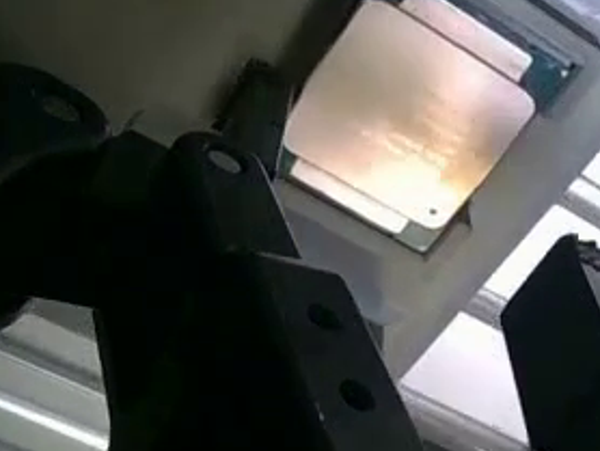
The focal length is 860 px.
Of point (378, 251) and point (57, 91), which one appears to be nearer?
point (57, 91)

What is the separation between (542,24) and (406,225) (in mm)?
52

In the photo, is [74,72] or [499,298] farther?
[499,298]

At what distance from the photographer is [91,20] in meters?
0.181

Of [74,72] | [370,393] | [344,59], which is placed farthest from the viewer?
[74,72]

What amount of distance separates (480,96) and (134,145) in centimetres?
7.8

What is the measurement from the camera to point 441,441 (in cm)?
8.6

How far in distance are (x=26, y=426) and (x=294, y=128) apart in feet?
0.447

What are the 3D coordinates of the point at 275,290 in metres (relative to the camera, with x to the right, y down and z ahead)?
(-0.002, 0.007, 0.088)

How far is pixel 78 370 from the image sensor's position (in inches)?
9.59

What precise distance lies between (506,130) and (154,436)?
10.5 centimetres

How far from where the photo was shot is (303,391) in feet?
0.248

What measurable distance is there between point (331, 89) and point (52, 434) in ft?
0.482

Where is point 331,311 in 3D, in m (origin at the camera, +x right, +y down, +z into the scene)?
(0.003, 0.009, 0.089)

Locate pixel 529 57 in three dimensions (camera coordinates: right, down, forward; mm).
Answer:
(45, -33, 165)

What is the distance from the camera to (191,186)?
0.362 feet

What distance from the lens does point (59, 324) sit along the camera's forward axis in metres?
0.232

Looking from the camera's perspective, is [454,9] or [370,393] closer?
[370,393]

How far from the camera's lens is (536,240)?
0.210 meters

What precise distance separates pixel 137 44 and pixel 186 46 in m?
0.010

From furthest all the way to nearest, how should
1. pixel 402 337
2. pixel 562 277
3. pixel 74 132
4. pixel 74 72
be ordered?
pixel 402 337
pixel 74 72
pixel 562 277
pixel 74 132

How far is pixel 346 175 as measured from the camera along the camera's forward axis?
0.179m

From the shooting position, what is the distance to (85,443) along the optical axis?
0.847 feet
